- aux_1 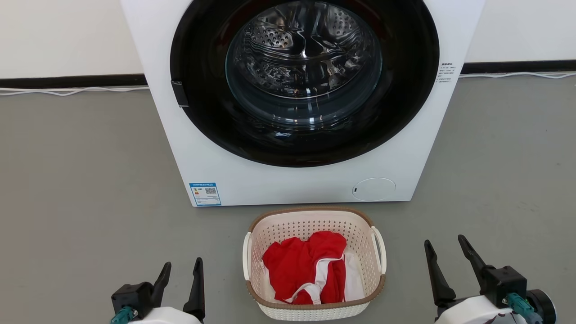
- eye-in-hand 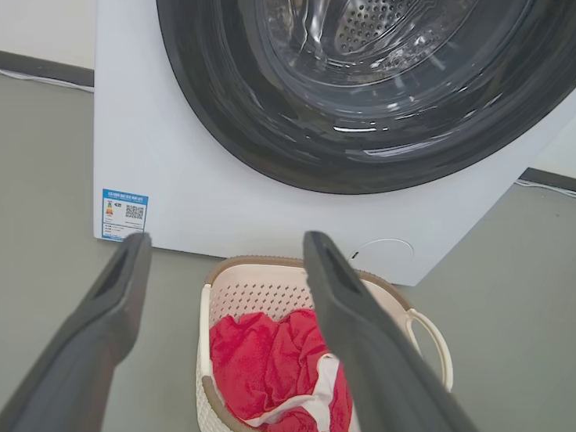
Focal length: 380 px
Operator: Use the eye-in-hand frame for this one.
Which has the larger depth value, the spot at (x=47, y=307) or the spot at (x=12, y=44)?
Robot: The spot at (x=12, y=44)
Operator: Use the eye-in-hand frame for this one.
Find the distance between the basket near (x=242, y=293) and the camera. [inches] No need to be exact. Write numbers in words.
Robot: Twenty-three inches
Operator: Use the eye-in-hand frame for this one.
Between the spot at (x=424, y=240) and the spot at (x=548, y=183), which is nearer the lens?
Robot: The spot at (x=424, y=240)
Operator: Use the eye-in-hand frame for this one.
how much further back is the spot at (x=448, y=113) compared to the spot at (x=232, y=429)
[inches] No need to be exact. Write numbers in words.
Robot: Six inches
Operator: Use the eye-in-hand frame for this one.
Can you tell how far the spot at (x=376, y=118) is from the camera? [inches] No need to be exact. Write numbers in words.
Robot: Twenty-one inches
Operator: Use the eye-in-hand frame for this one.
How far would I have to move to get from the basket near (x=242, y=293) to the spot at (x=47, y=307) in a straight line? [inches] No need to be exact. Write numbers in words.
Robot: Twelve inches
